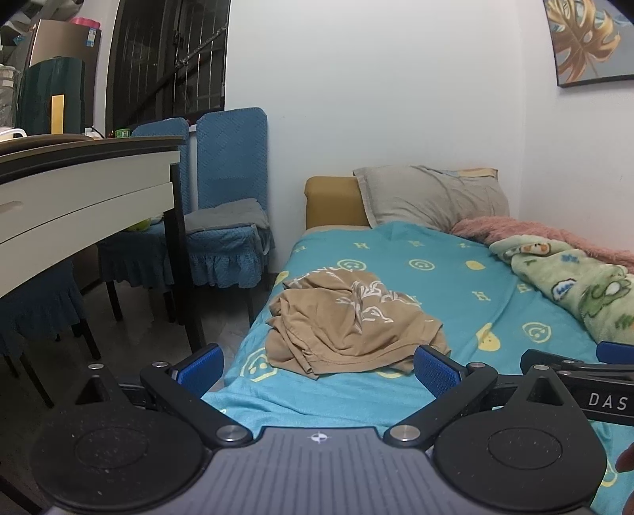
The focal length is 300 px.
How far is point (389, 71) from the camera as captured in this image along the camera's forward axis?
1081mm

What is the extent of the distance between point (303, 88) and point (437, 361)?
138.0cm

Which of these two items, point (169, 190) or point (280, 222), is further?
point (280, 222)

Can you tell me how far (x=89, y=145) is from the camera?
359mm

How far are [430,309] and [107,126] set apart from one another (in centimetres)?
202.2

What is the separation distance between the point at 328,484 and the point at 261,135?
1.408 meters

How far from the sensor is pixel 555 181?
0.947 m

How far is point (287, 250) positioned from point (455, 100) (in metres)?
1.115

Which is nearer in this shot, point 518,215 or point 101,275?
point 101,275

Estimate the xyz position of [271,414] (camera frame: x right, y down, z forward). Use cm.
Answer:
(-5.8, 16.5, 32.8)

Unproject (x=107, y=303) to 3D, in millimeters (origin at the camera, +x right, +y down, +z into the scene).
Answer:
(-1148, 139, 1301)

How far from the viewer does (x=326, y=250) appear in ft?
2.892

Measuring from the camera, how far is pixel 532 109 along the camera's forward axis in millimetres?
995

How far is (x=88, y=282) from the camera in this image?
4.613ft

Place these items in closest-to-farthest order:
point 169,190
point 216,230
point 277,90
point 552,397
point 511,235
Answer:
1. point 552,397
2. point 169,190
3. point 511,235
4. point 216,230
5. point 277,90

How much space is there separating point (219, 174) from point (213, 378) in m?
1.355

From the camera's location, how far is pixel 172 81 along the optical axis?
123.5 centimetres

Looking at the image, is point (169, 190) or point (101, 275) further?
point (101, 275)

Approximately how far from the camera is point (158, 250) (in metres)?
1.029

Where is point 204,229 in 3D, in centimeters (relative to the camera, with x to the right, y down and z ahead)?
(-42.0, -17.4, 101.1)

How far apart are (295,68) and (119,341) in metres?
1.455

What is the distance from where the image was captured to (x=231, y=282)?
1.091m

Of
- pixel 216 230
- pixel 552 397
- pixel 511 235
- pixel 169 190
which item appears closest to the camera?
pixel 552 397
